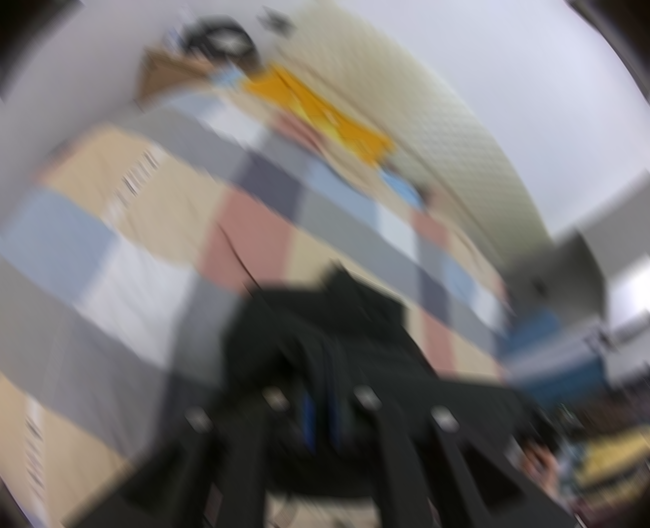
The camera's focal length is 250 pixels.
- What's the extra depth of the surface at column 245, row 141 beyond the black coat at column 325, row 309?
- Relative to the black coat at column 325, row 309, the surface at column 245, row 141 is further back by 129 mm.
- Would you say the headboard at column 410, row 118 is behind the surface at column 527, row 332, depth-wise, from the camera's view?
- No
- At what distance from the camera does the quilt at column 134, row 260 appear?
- The z-distance from the camera to the quilt at column 134, row 260 is 327 mm.
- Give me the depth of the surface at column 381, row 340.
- From where the picture was taken, the surface at column 381, row 340 is about 491 mm away.
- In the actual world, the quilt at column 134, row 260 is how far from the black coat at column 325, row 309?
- The quilt at column 134, row 260 and the black coat at column 325, row 309 are 353 mm apart.
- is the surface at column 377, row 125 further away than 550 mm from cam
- Yes
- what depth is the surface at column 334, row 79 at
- The range from the camera to the surface at column 334, row 79 is 811 mm.
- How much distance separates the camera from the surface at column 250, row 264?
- The distance between the camera and the surface at column 250, row 264 comes out to 458 mm.
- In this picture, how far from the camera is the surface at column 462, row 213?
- The distance from the camera to the surface at column 462, row 213 is 1129 mm.
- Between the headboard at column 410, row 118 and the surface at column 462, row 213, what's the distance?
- The direct distance between the headboard at column 410, row 118 and the surface at column 462, row 213 works out to 563 mm.
